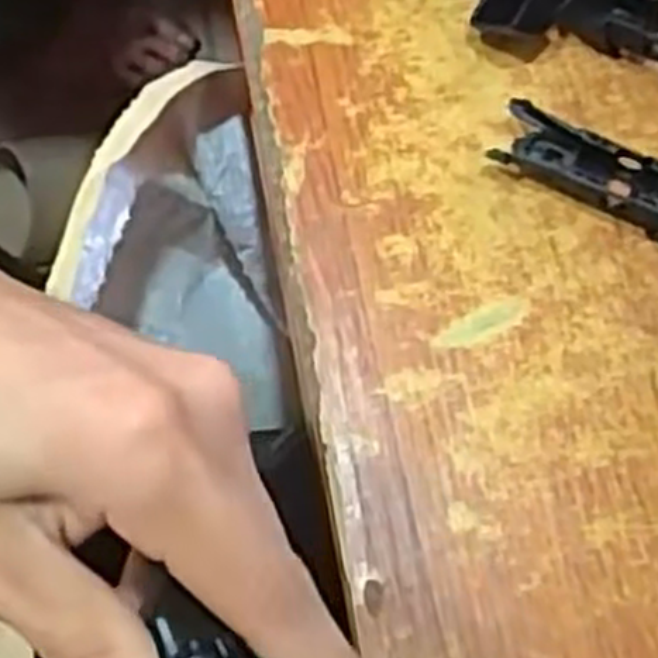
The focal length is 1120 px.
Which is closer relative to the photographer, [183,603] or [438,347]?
[183,603]

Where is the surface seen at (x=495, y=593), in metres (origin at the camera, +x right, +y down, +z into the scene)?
(0.044, 0.069, 0.296)

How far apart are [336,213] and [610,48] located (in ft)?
0.33

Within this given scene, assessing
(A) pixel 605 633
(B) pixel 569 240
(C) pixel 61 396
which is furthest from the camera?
(B) pixel 569 240

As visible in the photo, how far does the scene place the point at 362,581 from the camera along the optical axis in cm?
29.8

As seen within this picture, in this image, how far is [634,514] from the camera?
30.3cm

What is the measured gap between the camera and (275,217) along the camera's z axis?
1.062ft

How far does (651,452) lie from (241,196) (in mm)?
170

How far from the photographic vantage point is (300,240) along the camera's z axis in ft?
1.05

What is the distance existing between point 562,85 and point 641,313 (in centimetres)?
7.5

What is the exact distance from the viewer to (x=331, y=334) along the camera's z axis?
0.31 metres

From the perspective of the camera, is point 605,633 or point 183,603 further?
point 605,633

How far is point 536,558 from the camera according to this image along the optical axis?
29.9 centimetres

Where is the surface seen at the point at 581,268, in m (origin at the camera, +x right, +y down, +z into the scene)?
(0.073, -0.018, 0.322)

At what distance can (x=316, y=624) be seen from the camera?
0.21m

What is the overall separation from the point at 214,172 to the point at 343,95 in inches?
2.91

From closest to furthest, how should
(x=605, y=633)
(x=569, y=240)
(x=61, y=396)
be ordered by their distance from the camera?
(x=61, y=396) → (x=605, y=633) → (x=569, y=240)

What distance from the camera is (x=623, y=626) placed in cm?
29.5

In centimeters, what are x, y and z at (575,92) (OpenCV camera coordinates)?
(7.5, -7.2, 33.8)

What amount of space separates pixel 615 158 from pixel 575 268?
0.03 meters

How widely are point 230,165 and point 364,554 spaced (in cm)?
15.7

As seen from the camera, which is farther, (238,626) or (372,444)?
(372,444)

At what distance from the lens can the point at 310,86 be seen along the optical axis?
335mm
